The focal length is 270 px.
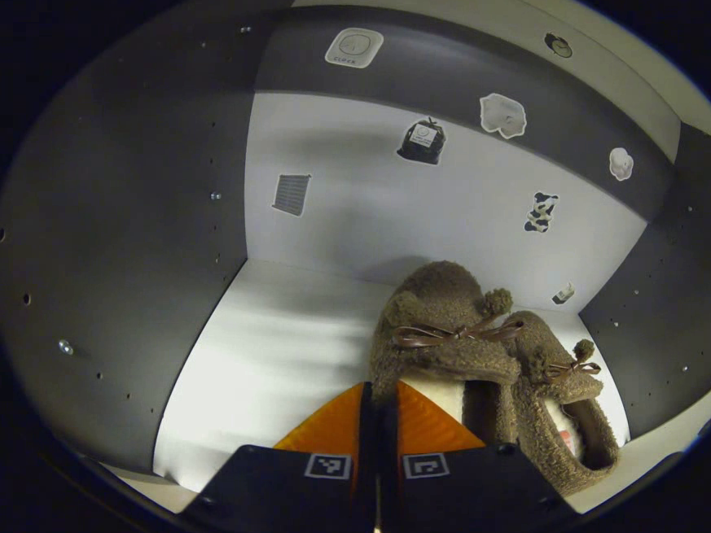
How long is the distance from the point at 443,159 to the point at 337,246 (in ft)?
0.443

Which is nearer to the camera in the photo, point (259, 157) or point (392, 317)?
point (392, 317)

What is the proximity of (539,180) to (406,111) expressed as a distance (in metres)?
0.138

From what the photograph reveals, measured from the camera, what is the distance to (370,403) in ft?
0.349

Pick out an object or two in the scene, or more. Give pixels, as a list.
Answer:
- shoe cabinet (125, 216)

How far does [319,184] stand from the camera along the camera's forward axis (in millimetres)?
213

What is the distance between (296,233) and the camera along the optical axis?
25.0cm

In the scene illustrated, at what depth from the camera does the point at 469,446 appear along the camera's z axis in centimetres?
6.1

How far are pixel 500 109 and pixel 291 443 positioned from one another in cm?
26.7

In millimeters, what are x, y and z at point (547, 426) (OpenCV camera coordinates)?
(121, 119, 101)

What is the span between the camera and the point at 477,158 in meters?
0.182

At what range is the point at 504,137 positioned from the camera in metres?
0.165

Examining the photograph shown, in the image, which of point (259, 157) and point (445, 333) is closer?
point (445, 333)

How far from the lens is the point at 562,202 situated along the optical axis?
19.1cm

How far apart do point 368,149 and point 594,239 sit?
28.0 cm

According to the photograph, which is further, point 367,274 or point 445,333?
point 367,274

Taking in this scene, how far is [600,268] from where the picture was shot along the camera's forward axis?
240mm

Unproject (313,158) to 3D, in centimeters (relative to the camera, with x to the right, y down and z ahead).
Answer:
(-3.6, -10.1, 19.7)
